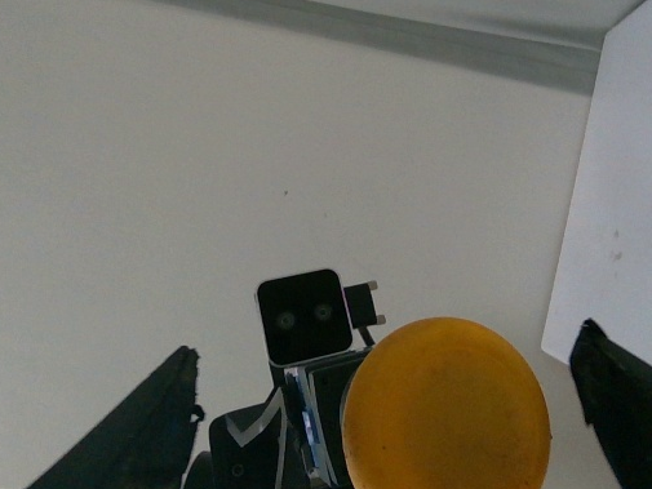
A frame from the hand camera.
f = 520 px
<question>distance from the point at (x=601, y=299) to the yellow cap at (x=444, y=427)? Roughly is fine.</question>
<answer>about 24 in</answer>
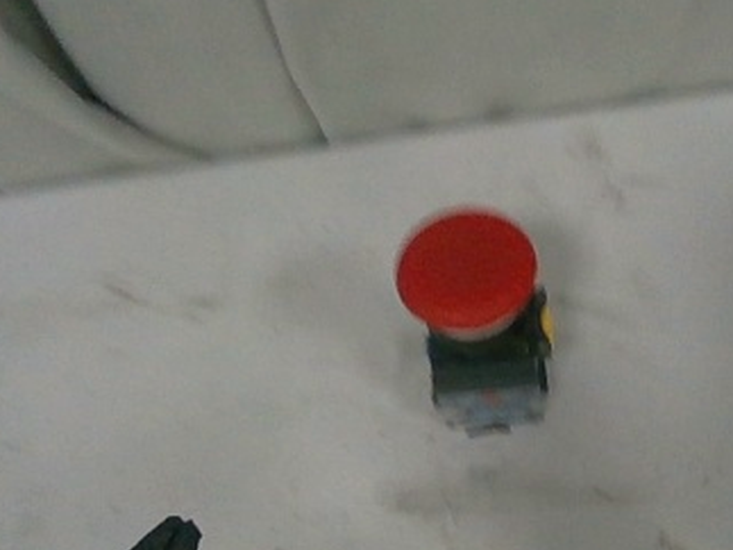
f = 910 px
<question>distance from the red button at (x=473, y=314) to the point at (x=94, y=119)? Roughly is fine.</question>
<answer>about 7 in</answer>
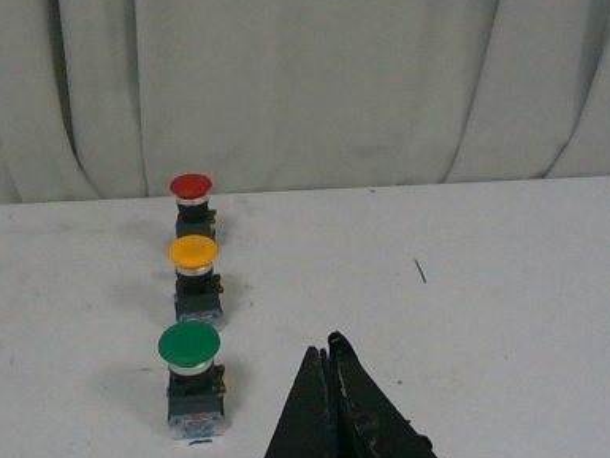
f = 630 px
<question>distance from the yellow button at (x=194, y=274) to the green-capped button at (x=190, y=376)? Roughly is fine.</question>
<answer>about 4 in</answer>
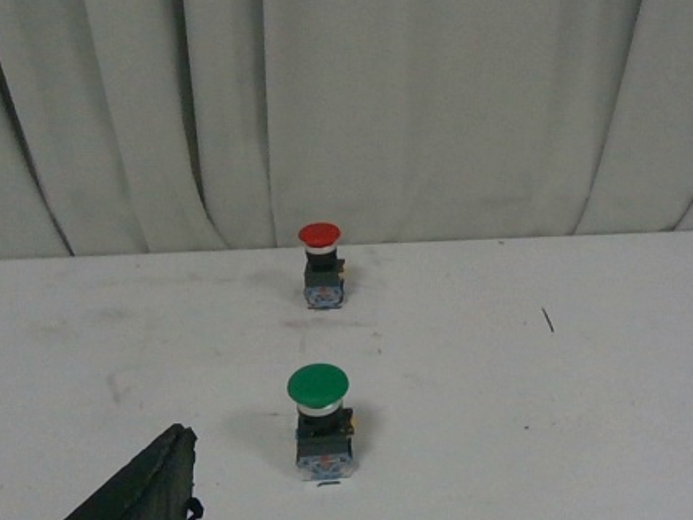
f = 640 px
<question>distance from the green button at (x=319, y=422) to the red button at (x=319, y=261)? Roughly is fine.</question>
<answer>about 9 in</answer>
